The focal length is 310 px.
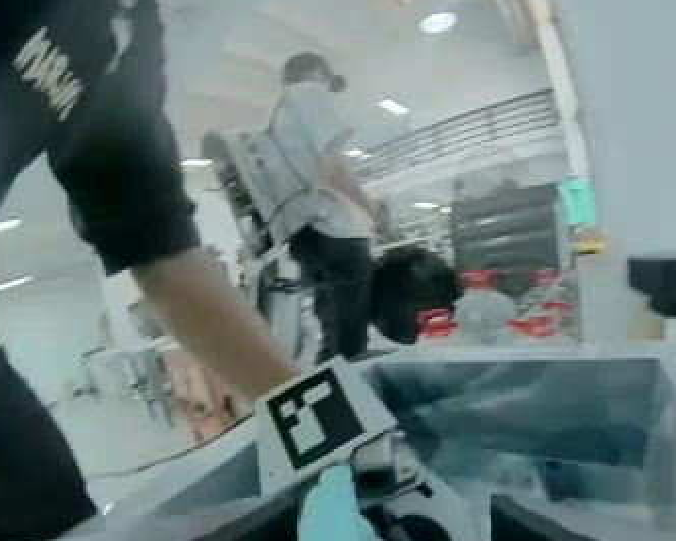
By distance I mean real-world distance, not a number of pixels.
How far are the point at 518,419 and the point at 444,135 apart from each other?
6048 mm

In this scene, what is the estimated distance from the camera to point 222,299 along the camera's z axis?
1.026 feet

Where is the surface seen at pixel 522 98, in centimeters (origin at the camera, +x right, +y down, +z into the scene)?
(289.3, -303.4, 445.9)

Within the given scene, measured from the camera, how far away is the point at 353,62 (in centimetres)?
559.9

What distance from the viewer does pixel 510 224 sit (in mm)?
1180

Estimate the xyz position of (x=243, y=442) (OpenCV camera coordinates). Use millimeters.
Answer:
(-93, 153, 254)

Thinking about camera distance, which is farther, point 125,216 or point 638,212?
point 638,212

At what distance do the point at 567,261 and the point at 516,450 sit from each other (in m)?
1.071

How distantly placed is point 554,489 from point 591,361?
0.468ft

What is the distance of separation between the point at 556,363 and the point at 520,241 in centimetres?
106.0

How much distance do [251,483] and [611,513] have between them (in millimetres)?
342

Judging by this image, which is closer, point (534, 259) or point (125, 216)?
point (125, 216)

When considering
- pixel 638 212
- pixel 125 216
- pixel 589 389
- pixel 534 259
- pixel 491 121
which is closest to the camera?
pixel 589 389

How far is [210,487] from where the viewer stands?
0.694 feet

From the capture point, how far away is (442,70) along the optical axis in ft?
16.390

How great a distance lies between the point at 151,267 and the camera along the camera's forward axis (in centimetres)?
31.0

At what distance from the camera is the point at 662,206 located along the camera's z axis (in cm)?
52.6

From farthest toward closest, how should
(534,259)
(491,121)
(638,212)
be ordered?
(491,121), (534,259), (638,212)

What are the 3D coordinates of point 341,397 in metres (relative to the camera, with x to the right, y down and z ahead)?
(0.000, 0.079, 0.182)

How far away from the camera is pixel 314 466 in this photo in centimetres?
15.1

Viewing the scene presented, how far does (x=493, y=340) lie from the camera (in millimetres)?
999

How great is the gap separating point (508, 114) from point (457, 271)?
193.11 inches
